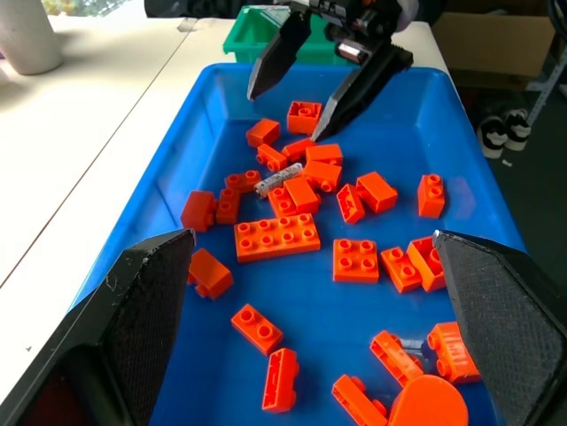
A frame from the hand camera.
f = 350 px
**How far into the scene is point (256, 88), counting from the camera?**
Maybe 27.7 centimeters.

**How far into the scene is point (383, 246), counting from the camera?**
Maybe 25.5 centimeters.

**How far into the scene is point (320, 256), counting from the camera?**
Maybe 25.2 centimeters.

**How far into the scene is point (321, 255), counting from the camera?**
Maybe 25.2 centimeters.

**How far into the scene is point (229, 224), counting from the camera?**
Maybe 27.4 centimeters.

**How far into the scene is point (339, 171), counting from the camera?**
Maybe 29.1 centimeters.

